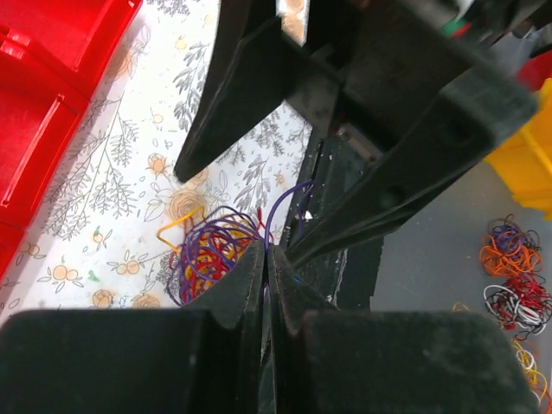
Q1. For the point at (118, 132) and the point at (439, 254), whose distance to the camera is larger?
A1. the point at (439, 254)

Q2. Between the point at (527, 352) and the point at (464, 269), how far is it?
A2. 17 centimetres

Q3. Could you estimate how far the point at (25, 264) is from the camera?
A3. 29 centimetres

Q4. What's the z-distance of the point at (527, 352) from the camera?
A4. 52 centimetres

